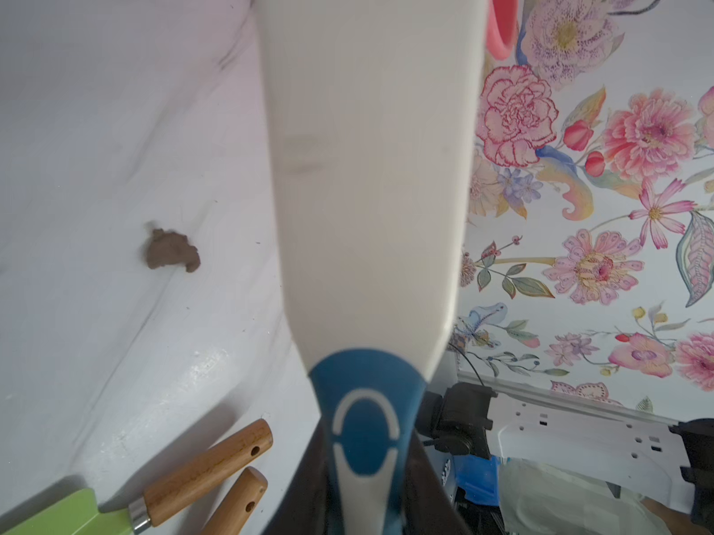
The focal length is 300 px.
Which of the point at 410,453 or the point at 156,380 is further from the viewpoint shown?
the point at 156,380

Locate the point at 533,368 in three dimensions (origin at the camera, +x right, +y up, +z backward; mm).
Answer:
(427, -229, -718)

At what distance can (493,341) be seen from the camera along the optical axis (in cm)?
74.1

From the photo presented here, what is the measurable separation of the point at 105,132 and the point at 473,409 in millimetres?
467

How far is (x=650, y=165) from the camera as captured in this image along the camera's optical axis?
0.445m

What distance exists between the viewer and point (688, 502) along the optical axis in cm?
28.5

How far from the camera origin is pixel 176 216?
204 millimetres

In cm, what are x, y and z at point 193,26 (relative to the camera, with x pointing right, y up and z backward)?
(-11.2, 15.5, -20.6)

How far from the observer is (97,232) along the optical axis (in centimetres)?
17.1

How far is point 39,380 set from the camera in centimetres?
15.5

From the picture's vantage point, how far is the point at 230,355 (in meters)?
0.243

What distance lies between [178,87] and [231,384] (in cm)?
20.6

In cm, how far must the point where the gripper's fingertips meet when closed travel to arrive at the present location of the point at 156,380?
17.0

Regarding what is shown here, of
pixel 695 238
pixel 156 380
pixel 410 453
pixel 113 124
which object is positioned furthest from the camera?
pixel 695 238

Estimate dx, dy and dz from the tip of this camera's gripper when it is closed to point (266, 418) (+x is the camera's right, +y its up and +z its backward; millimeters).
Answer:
(-84, -79, -181)

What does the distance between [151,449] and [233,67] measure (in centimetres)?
26.1

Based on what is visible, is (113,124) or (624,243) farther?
(624,243)

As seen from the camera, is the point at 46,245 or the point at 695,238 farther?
the point at 695,238

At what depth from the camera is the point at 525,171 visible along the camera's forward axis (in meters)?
0.535

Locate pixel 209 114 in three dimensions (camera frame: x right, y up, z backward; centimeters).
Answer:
(-10.7, 10.4, -21.9)

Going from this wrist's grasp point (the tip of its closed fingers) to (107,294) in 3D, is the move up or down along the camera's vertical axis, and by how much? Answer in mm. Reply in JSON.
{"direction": "up", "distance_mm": 34}

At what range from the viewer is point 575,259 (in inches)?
21.96

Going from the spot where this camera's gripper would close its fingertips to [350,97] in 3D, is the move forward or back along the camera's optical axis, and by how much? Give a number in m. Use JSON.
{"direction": "back", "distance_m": 0.054}

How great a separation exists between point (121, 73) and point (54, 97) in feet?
0.120

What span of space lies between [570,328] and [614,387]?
0.159m

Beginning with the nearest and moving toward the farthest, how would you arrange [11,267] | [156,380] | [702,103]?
[11,267] → [156,380] → [702,103]

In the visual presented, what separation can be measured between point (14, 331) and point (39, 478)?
7.2 cm
